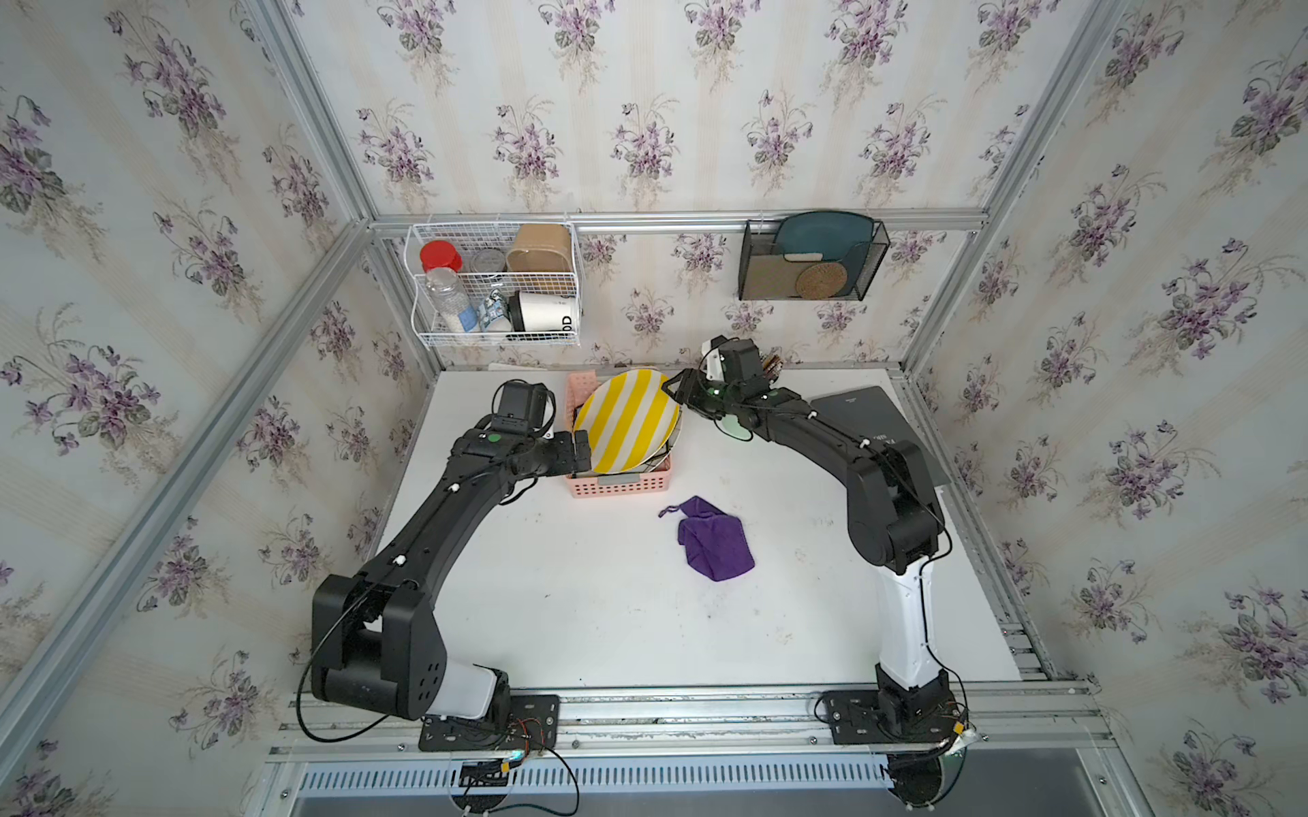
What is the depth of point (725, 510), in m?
0.98
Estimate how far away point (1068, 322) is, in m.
0.81
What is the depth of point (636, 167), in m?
0.92
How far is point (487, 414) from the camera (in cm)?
66.2
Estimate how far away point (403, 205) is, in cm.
95.8
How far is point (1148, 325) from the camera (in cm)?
69.3
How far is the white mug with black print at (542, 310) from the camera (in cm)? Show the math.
Opposite edges: (508, 310), (577, 310)
Actual size ≈ 12.7 cm
Apparent size = 577 − 508 = 69 px
Focal length ≈ 500 px
Distance = focal length × actual size ÷ apparent size = 500 × 12.7 ÷ 69 = 92.0 cm
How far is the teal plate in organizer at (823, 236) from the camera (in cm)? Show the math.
Opposite edges: (823, 211), (823, 261)
Actual size ≈ 9.0 cm
Apparent size = 261 − 211 = 50 px
Distance = focal length × actual size ÷ apparent size = 500 × 9.0 ÷ 50 = 90.0 cm
